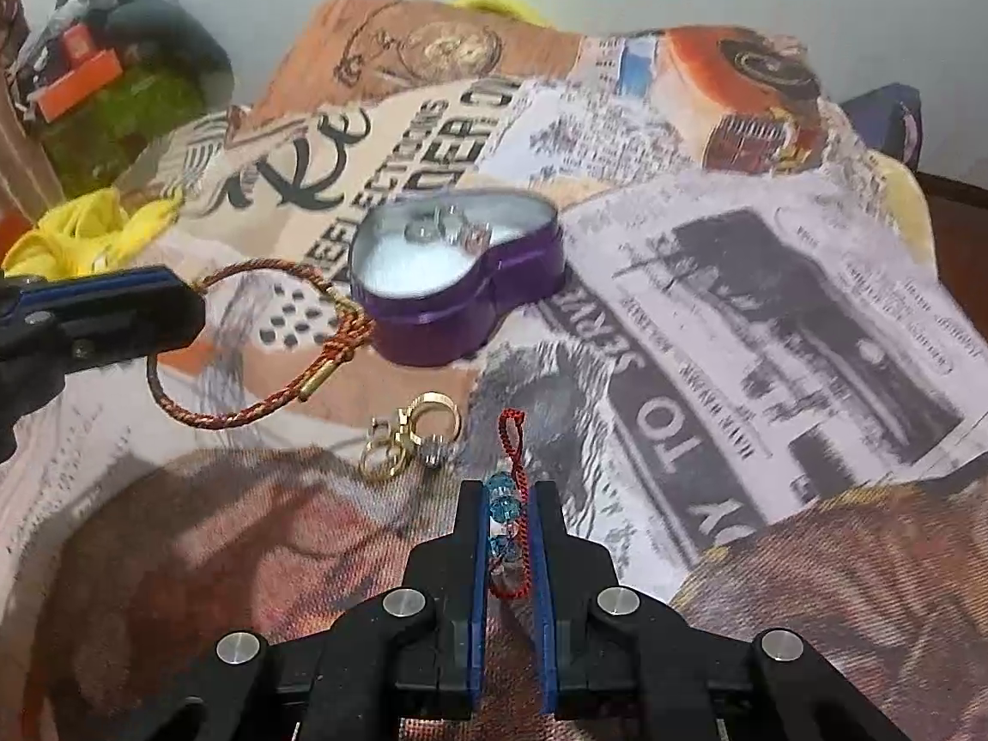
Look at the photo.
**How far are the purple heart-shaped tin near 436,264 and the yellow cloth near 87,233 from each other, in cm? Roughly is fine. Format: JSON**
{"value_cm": 62}

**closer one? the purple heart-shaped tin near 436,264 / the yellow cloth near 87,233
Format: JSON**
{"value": "purple heart-shaped tin"}

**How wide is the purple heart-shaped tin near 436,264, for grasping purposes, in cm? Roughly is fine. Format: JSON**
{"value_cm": 9}

